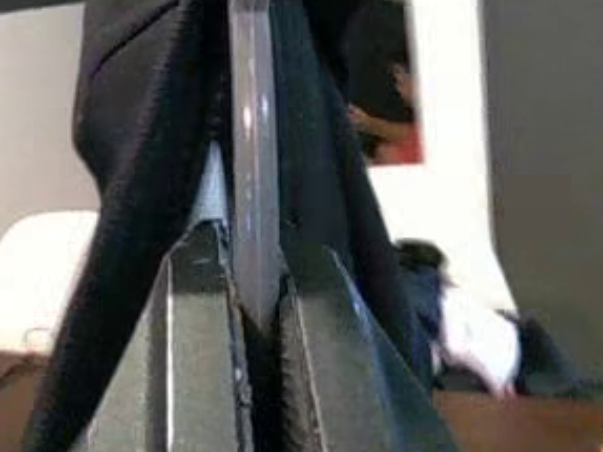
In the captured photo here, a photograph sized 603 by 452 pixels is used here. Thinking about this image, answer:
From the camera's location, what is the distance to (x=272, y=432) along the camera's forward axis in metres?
0.084

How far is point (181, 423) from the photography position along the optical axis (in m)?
0.072

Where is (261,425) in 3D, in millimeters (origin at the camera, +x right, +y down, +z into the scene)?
(-4, 19, 85)

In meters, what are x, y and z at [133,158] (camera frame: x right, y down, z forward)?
(-0.025, -0.010, 0.125)

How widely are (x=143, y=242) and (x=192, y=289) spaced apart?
42 millimetres

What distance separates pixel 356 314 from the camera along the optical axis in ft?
0.277

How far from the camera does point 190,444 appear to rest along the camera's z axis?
0.230 feet

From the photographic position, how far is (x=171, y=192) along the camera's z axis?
12.6 centimetres

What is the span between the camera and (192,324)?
0.081 metres

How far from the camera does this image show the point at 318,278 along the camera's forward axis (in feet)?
0.291

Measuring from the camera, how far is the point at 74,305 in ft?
0.428

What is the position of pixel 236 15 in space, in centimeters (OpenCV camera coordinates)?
(-0.8, -2.6, 10.2)

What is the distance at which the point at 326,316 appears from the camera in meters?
0.083
